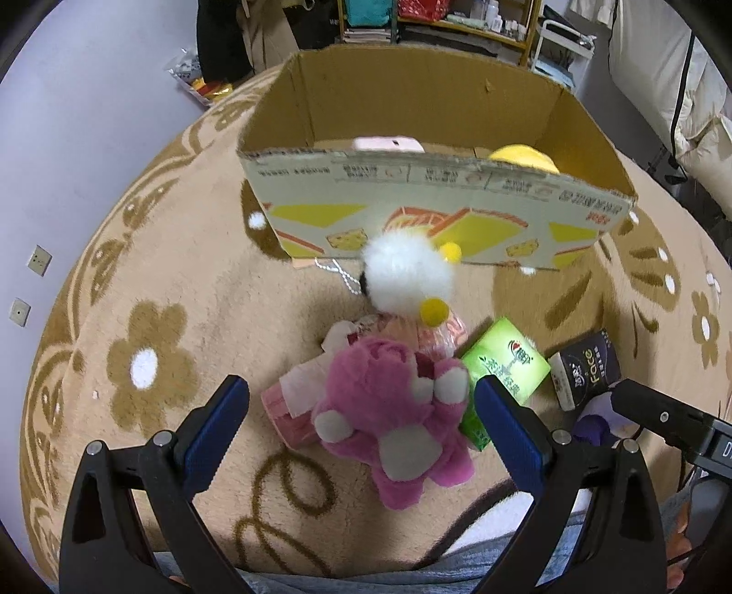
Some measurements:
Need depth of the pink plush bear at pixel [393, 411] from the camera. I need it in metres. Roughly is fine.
0.12m.
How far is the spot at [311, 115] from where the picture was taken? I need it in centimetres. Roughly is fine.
The camera is 23cm from the spot at [311, 115].
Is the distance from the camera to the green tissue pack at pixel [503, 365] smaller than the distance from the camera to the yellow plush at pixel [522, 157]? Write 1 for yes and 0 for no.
1
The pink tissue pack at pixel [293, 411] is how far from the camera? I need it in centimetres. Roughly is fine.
I'd estimate 15cm.
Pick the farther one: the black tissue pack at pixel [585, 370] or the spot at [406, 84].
The spot at [406, 84] sits farther back.
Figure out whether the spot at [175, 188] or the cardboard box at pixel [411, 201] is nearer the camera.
The cardboard box at pixel [411, 201] is closer to the camera.
